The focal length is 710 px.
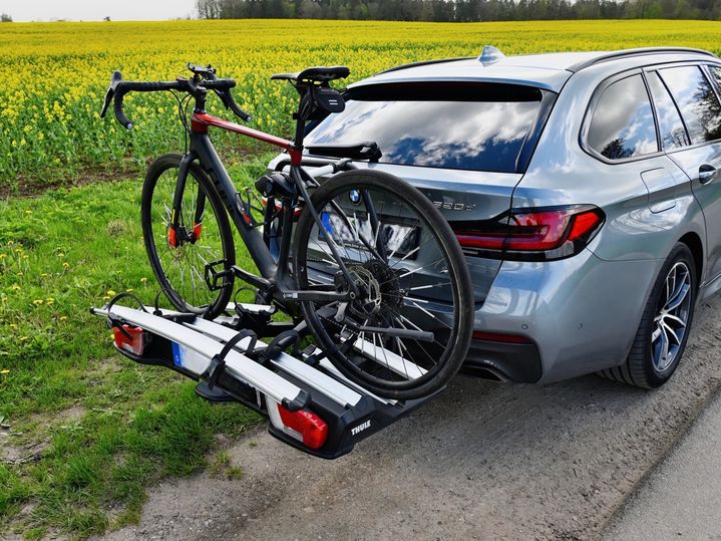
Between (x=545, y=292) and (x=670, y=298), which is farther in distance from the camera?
(x=670, y=298)

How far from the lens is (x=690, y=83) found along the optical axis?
412 centimetres

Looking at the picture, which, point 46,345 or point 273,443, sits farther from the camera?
point 46,345

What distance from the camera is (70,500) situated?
2.72 metres

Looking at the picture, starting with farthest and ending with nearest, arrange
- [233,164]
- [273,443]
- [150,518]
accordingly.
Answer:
[233,164] → [273,443] → [150,518]

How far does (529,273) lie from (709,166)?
1586 mm

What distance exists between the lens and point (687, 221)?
344cm

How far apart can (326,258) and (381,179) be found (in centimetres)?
59

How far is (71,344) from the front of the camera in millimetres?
4027

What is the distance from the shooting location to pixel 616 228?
2952 mm

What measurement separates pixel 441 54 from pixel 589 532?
24.6 m

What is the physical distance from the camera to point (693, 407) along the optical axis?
11.4ft

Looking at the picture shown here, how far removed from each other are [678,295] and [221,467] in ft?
7.75

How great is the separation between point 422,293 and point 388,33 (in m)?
34.7

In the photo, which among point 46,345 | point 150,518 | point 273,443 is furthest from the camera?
point 46,345

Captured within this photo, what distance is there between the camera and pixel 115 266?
17.1 ft

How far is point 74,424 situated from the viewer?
3259 millimetres

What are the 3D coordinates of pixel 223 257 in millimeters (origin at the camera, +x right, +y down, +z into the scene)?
(-709, -67, 3651)

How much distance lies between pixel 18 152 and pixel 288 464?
6.93 metres

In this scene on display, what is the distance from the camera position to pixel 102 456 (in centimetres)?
299

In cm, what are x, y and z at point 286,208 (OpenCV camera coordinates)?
(-32, -26, 302)

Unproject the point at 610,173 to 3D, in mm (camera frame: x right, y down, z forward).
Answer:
(1053, -411, 3046)

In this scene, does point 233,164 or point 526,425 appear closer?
point 526,425
